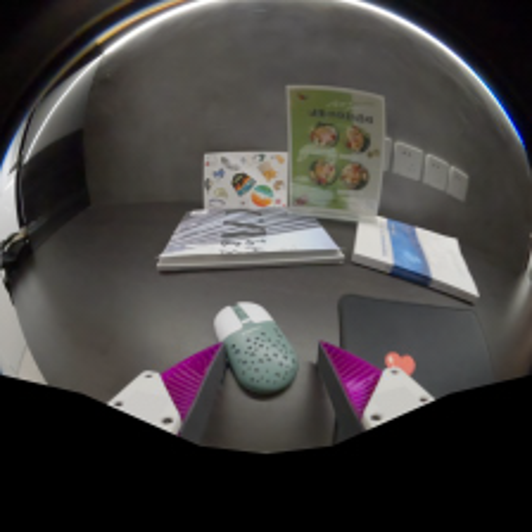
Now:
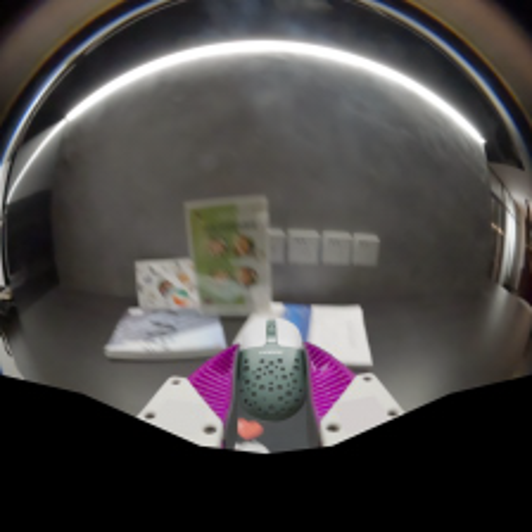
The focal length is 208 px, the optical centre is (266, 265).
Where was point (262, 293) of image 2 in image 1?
[371, 199]
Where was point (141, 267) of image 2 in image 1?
[211, 159]
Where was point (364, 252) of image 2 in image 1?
[456, 185]
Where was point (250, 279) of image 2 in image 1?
[360, 179]
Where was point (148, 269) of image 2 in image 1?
[221, 161]
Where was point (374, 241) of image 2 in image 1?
[464, 176]
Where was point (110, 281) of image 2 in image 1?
[162, 186]
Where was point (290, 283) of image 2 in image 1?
[391, 197]
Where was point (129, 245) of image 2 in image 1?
[194, 139]
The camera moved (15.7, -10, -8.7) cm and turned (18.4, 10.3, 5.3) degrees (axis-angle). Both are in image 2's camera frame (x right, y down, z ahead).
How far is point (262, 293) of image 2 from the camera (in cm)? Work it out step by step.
Same point in image 1: (371, 199)
Lens distortion: too large to triangulate
Depth ≈ 56.2 cm
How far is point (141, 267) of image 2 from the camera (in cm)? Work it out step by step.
Same point in image 1: (211, 159)
Lens distortion: too large to triangulate
Depth ≈ 57.5 cm
